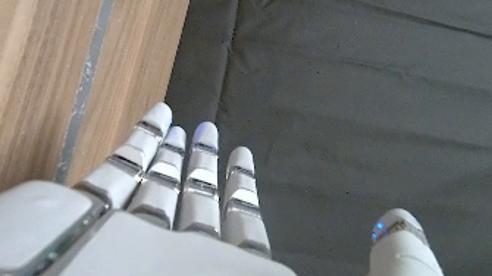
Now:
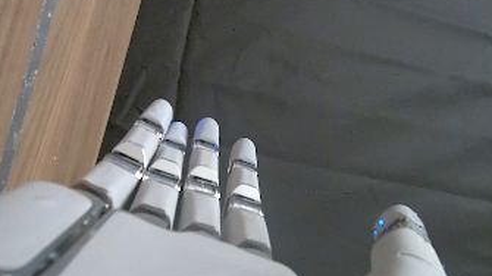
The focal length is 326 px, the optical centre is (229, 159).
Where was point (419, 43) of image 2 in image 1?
[475, 118]
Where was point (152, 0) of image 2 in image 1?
[176, 93]
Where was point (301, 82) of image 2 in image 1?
[342, 171]
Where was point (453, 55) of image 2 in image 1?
out of view
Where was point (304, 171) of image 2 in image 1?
[350, 270]
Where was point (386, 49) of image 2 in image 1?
[438, 127]
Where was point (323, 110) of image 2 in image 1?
[369, 200]
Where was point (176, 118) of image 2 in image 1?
hidden
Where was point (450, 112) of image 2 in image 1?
out of view
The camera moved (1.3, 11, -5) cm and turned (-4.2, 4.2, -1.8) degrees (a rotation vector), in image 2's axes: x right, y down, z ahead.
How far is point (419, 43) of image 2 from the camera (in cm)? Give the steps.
Same point in image 1: (475, 118)
Lens distortion: small, but non-square pixels can throw off triangulation
Estimated depth ≈ 60.8 cm
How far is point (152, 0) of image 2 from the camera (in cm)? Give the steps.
Same point in image 1: (176, 93)
Lens distortion: small, but non-square pixels can throw off triangulation
Estimated depth ≈ 54.3 cm
